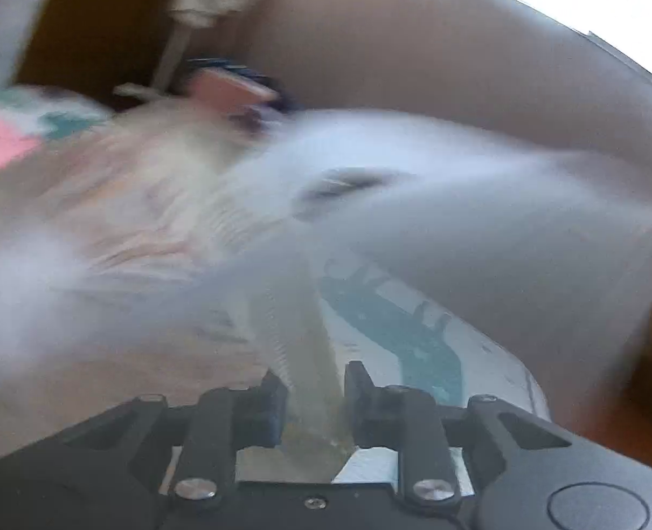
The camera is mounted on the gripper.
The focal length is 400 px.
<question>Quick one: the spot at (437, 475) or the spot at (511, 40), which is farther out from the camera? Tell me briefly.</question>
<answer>The spot at (511, 40) is deeper.</answer>
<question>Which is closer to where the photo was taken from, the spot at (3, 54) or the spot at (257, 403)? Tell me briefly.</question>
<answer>The closer one is the spot at (257, 403).</answer>
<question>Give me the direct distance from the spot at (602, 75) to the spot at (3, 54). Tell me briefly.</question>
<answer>Around 1901 mm, point to point.</answer>
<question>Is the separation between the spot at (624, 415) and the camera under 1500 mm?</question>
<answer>yes</answer>
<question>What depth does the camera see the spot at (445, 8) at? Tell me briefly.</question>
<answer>Depth: 1217 mm.</answer>
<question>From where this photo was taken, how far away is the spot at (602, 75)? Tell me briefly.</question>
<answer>Looks like 1057 mm.</answer>
